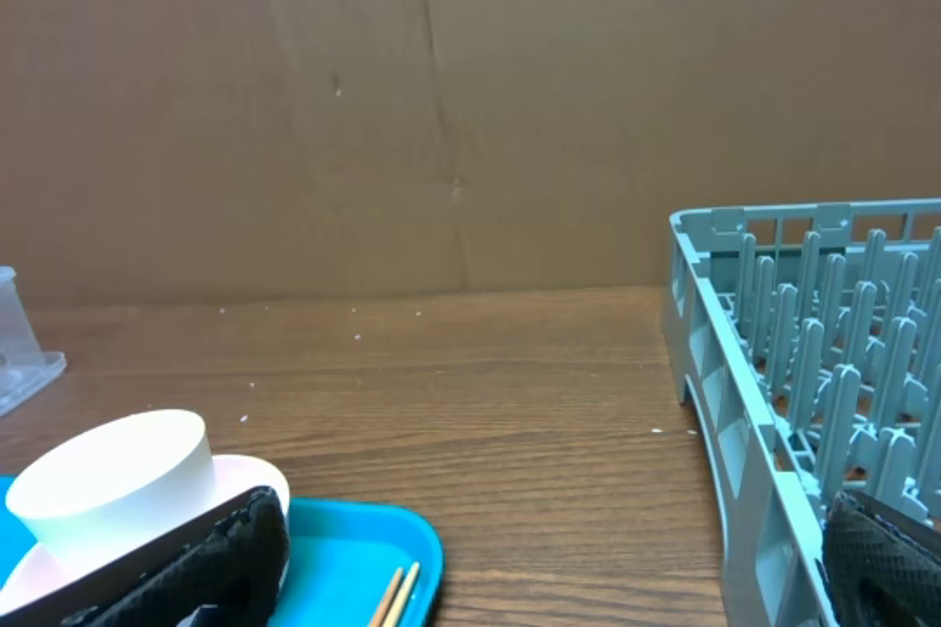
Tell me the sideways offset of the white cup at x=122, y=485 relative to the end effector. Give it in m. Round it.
left 0.20 m

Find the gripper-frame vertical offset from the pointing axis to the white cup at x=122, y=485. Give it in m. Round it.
down 0.11 m

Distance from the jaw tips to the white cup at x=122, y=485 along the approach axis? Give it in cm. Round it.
about 13 cm

